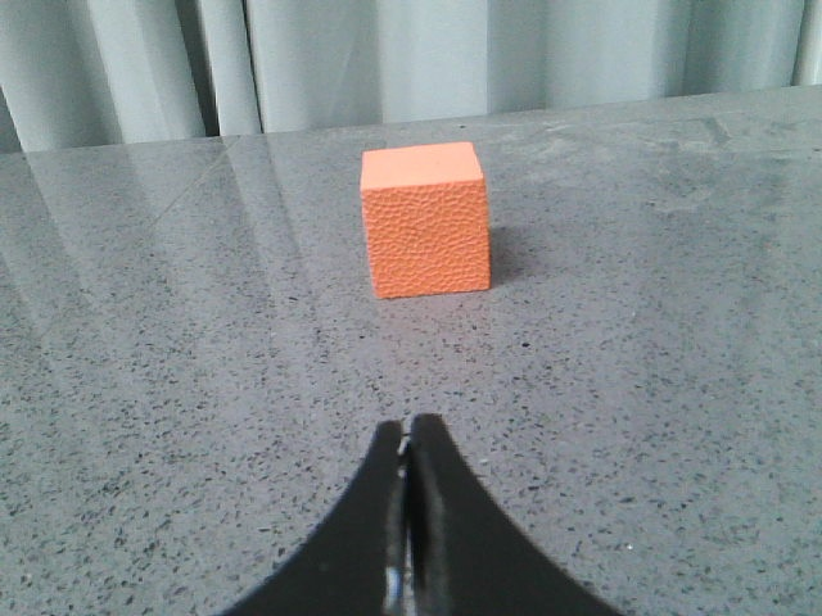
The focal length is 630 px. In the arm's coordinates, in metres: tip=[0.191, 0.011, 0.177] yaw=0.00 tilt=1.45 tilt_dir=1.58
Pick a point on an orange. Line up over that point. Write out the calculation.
Orange: pixel (424, 218)
Going straight down, the gripper lands: below the picture
Offset right in the picture ≈ 0.002 m
Offset up in the picture ≈ 0.193 m
Picture right, in the arm's axes = (cos(yaw), sin(yaw)) = (cos(0.00), sin(0.00)) = (1.000, 0.000)
Picture up, in the arm's axes = (-sin(yaw), cos(yaw)) = (0.000, 1.000)
Move = offset right × picture right + offset up × picture up = 0.002 × (1.000, 0.000) + 0.193 × (0.000, 1.000) = (0.002, 0.193) m
New position = tip + move = (0.191, 0.011) + (0.002, 0.193) = (0.193, 0.204) m
Length of the move = √(0.002² + 0.193²) = 0.193 m
Already lined up (within 0.02 m)? 0.193 ≥ 0.02, so no
